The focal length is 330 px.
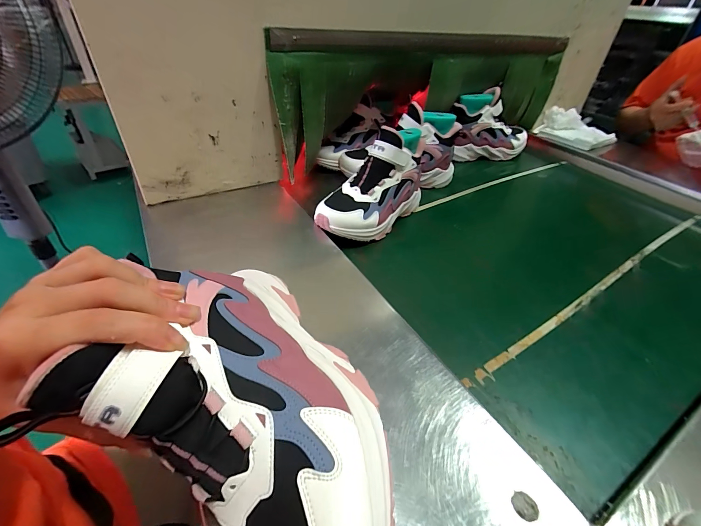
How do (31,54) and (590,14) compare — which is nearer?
(31,54)

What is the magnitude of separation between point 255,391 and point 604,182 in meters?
1.010

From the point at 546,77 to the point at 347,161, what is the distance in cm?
62.5

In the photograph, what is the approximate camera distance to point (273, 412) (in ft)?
0.606

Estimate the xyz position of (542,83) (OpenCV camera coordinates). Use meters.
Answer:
(0.510, -0.478, 0.870)

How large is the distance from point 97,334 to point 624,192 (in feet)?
3.546

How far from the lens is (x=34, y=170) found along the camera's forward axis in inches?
68.93

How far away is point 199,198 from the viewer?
56.9cm

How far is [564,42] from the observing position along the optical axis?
2.720 feet

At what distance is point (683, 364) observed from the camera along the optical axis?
386mm

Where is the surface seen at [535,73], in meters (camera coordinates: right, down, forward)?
(0.474, -0.484, 0.837)

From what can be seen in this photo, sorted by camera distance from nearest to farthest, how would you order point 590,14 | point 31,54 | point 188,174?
point 188,174 < point 31,54 < point 590,14

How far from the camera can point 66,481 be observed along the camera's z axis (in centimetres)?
30.3

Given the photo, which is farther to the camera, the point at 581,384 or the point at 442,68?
the point at 442,68

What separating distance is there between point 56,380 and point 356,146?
671mm

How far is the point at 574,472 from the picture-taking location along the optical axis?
29.3 centimetres

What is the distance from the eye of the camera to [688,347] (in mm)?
404

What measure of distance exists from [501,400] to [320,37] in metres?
0.578

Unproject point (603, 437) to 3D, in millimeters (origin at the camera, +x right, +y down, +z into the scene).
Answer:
(248, 171, 320)

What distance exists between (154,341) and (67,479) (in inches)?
10.06

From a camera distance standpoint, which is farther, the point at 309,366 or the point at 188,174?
the point at 188,174

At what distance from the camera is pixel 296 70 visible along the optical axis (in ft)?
1.787

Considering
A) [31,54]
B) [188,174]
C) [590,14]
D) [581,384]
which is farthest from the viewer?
[590,14]
